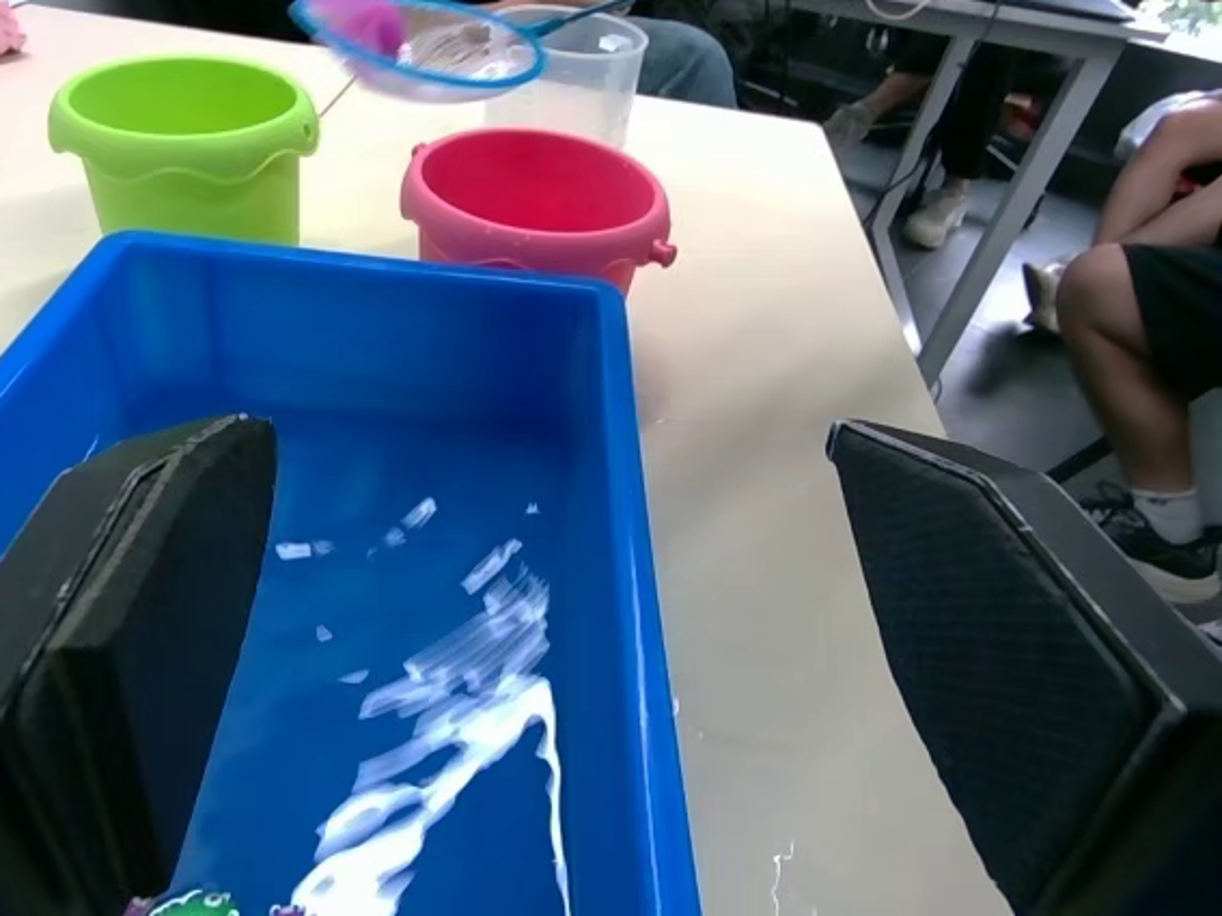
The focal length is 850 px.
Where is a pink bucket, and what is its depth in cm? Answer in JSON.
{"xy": [516, 199], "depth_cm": 40.1}
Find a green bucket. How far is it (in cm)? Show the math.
Location: (190, 145)
Opposite edges: (50, 137), (309, 154)
Span in pixels = sqrt((309 - 50)^2 + (154 - 137)^2) = 260 px
Real span ≈ 10.7 cm
Depth = focal length * real span / span in pixels = 850 * 10.7 / 260 = 35.0 cm
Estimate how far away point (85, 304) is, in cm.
27.9
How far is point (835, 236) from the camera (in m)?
0.555
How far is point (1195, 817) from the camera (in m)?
0.056
